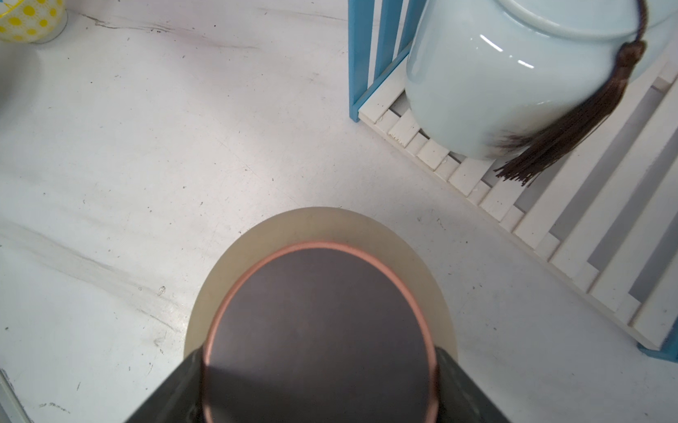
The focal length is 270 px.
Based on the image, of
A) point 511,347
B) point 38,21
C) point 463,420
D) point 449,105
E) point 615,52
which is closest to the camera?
point 463,420

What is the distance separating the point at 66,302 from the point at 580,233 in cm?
43.6

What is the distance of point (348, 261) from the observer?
8.0 cm

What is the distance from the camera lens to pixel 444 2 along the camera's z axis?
158 mm

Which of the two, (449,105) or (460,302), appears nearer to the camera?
(449,105)

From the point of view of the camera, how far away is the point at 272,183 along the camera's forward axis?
0.250 m

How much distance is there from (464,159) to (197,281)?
251mm

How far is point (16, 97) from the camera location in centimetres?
27.1

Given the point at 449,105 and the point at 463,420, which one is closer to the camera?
the point at 463,420

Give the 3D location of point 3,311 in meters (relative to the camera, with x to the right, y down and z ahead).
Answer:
(-0.299, 0.083, 0.221)

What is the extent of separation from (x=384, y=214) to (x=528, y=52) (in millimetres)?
139

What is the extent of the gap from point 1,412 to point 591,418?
456 millimetres

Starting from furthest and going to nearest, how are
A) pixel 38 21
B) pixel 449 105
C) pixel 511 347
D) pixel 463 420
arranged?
pixel 38 21 → pixel 511 347 → pixel 449 105 → pixel 463 420

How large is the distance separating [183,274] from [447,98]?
0.801ft

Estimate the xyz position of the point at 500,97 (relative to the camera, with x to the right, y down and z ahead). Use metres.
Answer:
(0.090, -0.060, 0.160)

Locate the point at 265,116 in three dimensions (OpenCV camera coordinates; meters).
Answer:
(-0.074, -0.088, 0.265)

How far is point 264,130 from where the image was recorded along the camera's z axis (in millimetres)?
262

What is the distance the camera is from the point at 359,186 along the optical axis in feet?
0.819

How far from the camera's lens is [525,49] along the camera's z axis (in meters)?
0.140

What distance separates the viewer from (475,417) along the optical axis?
69 millimetres

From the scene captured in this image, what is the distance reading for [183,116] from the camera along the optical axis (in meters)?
0.266

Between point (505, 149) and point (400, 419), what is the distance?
0.611 feet

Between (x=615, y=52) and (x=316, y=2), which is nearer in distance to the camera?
(x=615, y=52)
